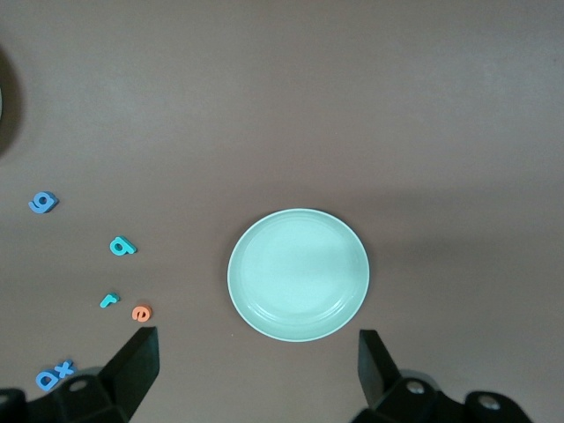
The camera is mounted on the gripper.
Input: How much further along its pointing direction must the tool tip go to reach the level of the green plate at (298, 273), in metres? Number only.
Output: 0.327
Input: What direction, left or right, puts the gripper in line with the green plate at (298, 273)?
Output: right
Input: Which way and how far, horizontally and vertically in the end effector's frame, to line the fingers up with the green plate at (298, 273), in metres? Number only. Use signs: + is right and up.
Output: 0.034, -0.067
